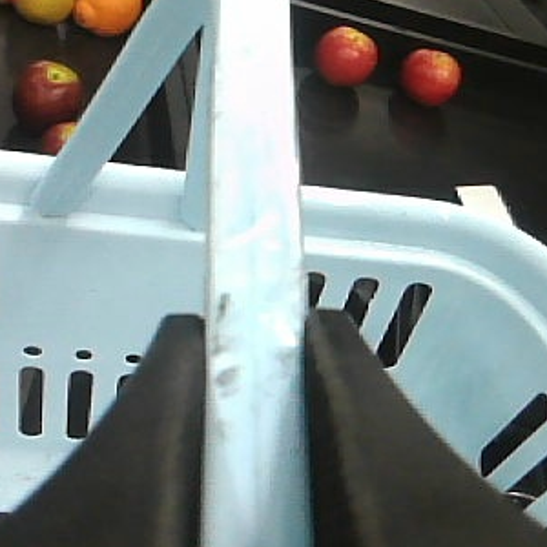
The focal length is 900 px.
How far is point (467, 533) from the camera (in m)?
0.070
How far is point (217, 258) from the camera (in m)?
0.128
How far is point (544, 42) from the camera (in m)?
1.693
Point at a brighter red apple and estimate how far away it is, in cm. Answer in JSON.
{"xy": [46, 97], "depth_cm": 96.3}
